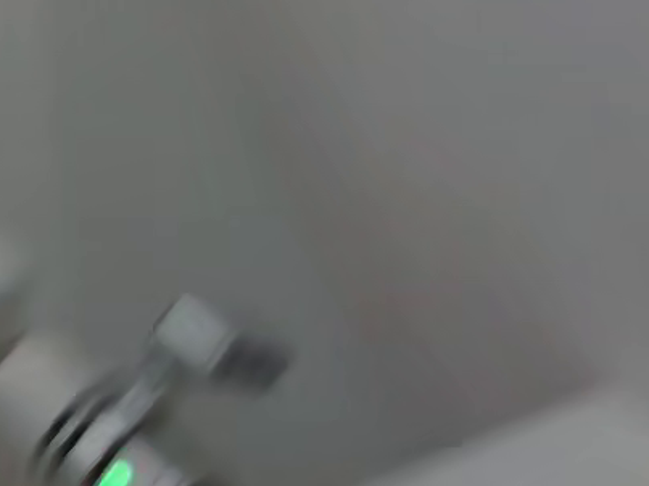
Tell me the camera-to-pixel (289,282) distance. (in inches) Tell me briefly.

The camera is 37.7 inches from pixel (289,282).

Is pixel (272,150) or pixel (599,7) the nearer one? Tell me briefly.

It's pixel (599,7).

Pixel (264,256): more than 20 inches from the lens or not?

Yes

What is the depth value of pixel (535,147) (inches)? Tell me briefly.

28.7 inches.

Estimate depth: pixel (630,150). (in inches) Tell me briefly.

That's 26.0 inches.

